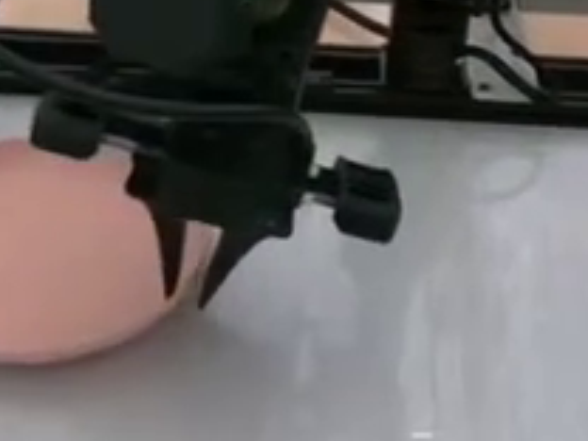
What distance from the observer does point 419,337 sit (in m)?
0.50

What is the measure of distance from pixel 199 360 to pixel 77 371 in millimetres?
63

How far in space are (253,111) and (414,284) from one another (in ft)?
0.64

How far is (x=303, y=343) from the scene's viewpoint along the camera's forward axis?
0.49 m

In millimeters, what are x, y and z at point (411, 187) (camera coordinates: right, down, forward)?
(76, -20, 605)

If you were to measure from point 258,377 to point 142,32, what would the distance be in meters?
0.20

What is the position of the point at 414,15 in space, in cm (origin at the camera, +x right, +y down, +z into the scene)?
(8.1, -13.7, 64.3)

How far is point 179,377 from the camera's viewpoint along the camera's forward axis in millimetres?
468

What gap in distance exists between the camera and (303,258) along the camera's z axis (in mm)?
545

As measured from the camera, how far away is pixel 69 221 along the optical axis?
0.55m

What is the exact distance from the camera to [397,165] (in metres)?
0.62

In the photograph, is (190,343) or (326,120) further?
(326,120)

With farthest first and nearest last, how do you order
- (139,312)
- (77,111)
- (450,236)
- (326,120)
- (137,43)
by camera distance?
1. (326,120)
2. (450,236)
3. (139,312)
4. (77,111)
5. (137,43)

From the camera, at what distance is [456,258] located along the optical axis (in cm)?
54.9

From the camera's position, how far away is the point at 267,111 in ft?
1.24

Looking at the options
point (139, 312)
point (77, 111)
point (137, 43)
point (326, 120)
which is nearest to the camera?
point (137, 43)

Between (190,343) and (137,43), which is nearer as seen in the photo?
(137,43)

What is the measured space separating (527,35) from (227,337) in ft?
1.35

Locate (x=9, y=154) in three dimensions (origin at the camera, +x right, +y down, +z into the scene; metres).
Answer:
(-0.177, -0.040, 0.580)

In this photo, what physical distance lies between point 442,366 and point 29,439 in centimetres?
21.3

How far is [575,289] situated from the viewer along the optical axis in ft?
1.74

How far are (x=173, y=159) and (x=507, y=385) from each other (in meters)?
0.21
